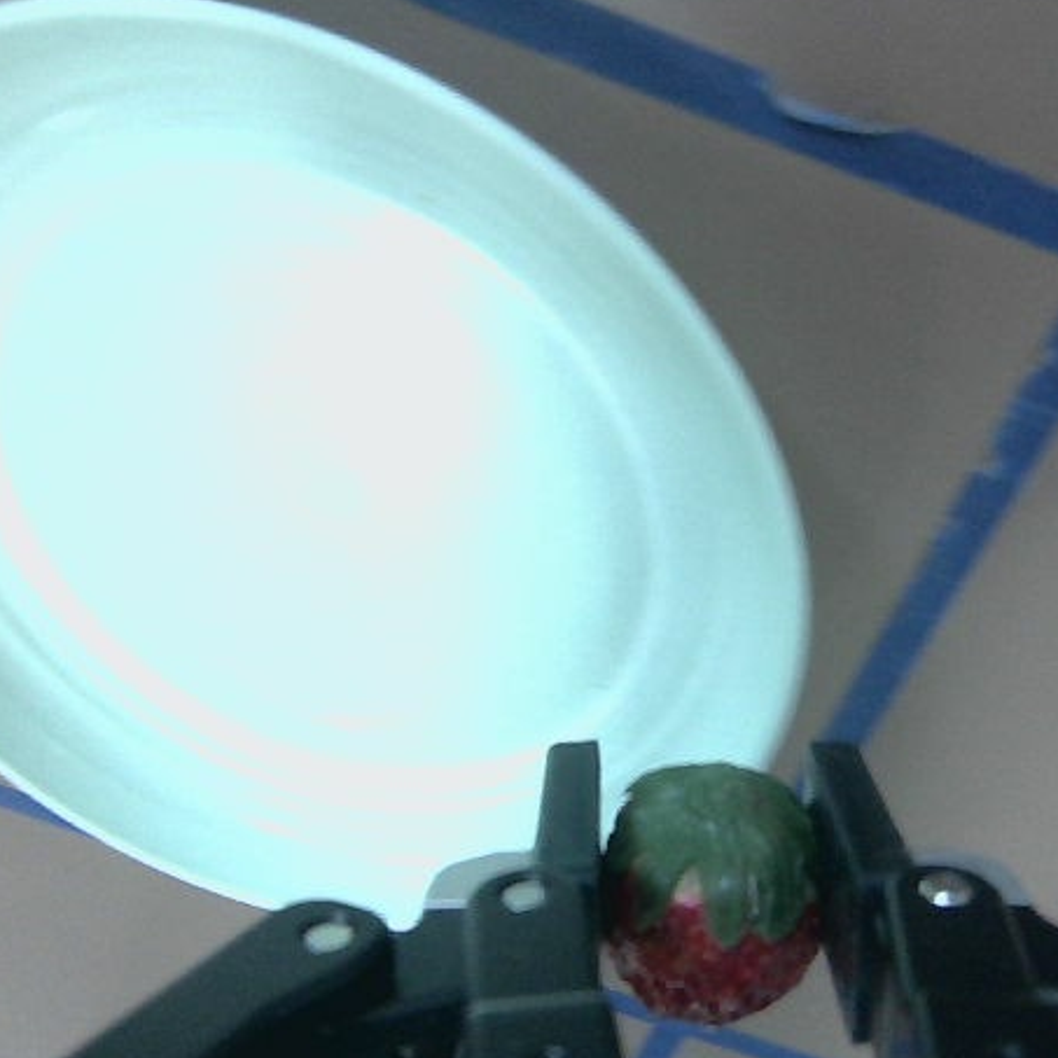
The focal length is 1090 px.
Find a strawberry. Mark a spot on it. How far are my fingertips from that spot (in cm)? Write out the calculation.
Where the fingertips would meet: at (706, 806), depth ≈ 15.9 cm
Strawberry: at (706, 876), depth ≈ 13.0 cm
Ahead = object depth − fingertip depth = 13.0 − 15.9 = -2.9 cm
Right of the fingertips ≈ -0.2 cm
Down from the fingertips ≈ 0.1 cm
Straight-line distance = √(ahead² + right² + down²) = √((-2.9)² + (-0.2)² + 0.1²) = 2.9 cm
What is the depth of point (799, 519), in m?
0.21
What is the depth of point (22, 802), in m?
0.30
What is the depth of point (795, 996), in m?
0.30
